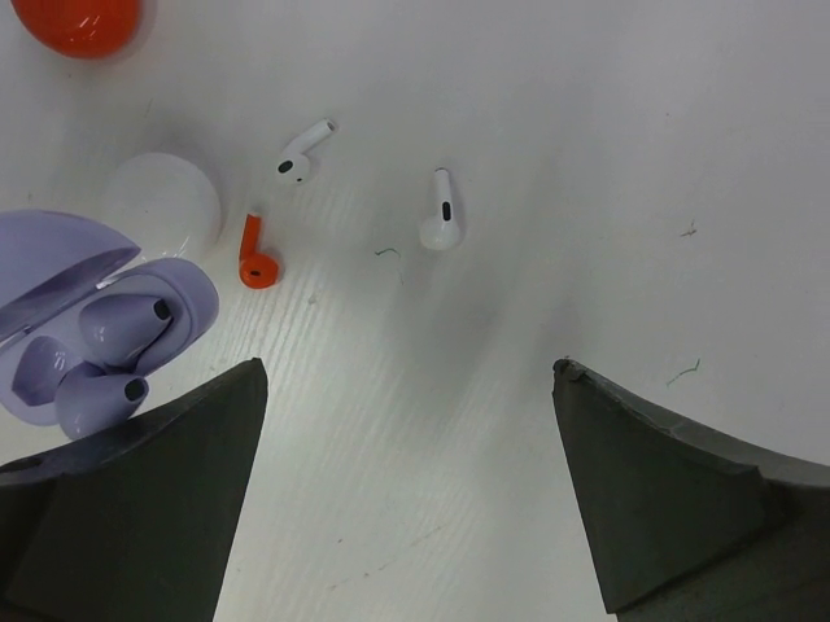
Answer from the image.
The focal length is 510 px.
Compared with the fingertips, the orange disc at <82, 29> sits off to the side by 13.1 cm left.
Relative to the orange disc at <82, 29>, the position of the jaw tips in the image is lower.
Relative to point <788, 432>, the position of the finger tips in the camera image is higher.
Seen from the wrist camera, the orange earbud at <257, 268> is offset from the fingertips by 6.4 cm left.
